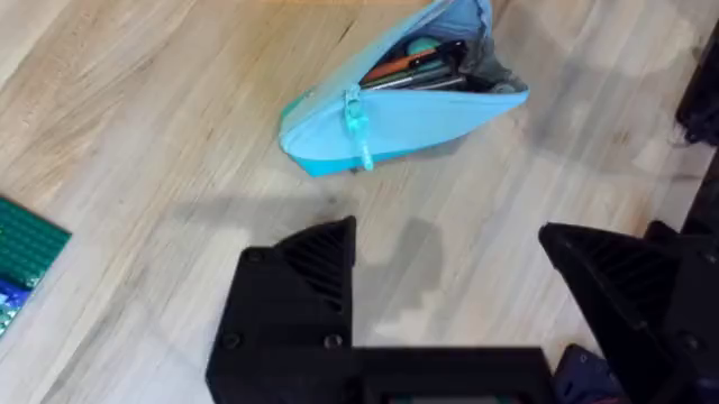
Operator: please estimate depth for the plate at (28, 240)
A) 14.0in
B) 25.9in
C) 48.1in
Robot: A
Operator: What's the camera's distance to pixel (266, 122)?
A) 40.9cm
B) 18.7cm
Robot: A
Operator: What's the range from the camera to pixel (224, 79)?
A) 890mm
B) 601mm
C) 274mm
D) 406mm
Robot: D
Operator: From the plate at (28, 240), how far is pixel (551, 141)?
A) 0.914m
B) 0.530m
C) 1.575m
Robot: B
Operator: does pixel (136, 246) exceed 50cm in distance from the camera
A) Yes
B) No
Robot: B
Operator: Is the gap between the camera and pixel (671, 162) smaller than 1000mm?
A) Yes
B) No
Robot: A
